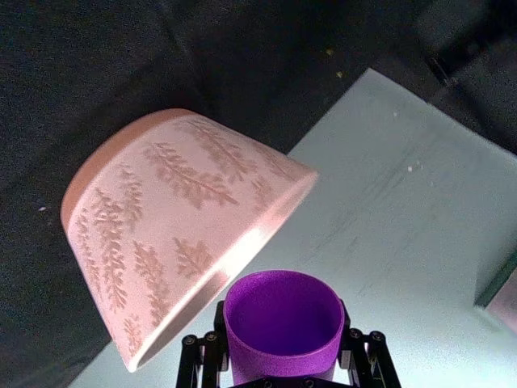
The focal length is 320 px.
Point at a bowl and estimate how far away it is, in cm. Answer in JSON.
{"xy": [161, 214], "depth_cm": 11.9}
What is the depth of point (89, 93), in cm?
11.9
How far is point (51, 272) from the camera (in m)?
0.19
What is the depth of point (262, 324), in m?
0.17
